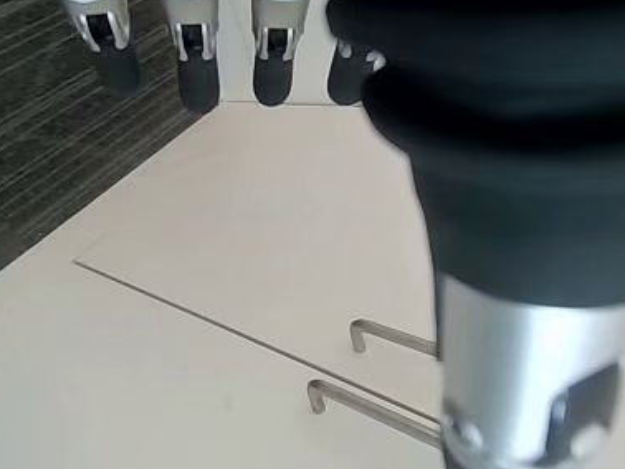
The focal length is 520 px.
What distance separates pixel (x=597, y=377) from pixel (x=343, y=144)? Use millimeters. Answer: 600 millimetres
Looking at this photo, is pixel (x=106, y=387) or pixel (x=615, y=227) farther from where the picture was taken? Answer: Pixel (x=106, y=387)
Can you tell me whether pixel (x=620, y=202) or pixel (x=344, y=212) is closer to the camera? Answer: Pixel (x=620, y=202)
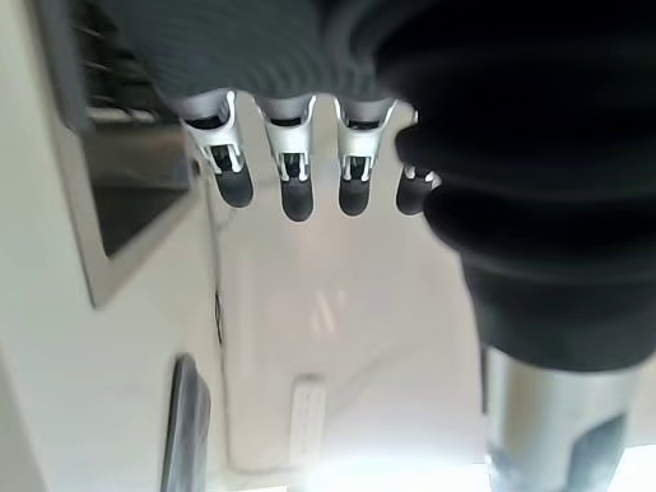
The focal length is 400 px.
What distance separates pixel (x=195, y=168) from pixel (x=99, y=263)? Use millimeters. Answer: 338 millimetres
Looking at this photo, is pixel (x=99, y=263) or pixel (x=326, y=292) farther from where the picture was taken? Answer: Pixel (x=326, y=292)
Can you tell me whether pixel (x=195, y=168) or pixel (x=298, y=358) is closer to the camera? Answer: Pixel (x=195, y=168)
